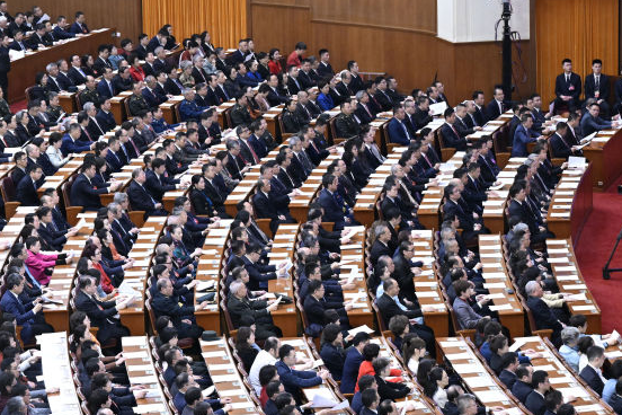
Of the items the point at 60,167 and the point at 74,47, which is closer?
the point at 60,167

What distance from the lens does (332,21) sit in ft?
92.2

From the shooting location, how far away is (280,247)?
18419mm

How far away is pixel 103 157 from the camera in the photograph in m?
20.9

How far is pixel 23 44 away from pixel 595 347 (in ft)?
51.9

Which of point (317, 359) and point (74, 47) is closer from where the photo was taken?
point (317, 359)

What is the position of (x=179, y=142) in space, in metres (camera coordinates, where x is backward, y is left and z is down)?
(-22.08, 1.71, -0.84)

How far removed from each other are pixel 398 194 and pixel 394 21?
7.56 metres

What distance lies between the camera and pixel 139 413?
13886 mm

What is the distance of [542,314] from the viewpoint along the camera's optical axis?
1619 cm

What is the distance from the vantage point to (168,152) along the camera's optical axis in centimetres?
2161

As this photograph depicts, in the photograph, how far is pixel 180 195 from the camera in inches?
798

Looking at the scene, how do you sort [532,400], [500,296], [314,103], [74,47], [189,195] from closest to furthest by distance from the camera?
[532,400] < [500,296] < [189,195] < [314,103] < [74,47]

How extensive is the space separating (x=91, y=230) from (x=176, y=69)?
8595 mm

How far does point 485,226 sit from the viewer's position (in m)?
19.6

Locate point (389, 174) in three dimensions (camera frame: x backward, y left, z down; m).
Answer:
(-21.07, -0.97, -0.41)

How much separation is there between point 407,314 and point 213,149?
20.8 ft

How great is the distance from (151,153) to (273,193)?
1.76 m

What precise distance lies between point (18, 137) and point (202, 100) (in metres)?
3.48

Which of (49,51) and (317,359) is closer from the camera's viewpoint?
(317,359)

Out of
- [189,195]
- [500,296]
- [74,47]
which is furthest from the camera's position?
[74,47]

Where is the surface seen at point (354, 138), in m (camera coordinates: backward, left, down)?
(-22.01, -0.56, -0.90)

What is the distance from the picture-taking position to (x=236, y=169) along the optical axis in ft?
70.7
